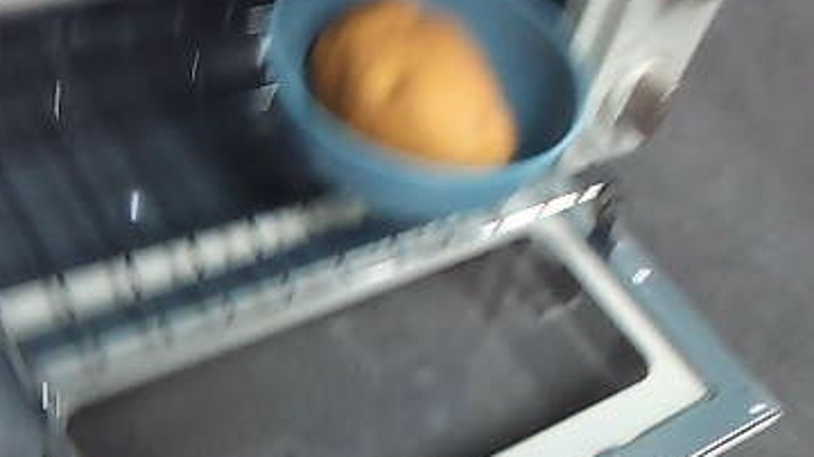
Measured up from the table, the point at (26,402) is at 2.9 cm.
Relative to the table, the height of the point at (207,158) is 5.0 cm.
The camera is 38.1 cm above the table.
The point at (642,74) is 9.3 cm above the table.
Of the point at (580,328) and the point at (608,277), the point at (608,277) is higher.
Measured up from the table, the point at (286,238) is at 4.9 cm.
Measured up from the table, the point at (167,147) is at 5.1 cm.
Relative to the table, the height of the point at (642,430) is 3.3 cm.
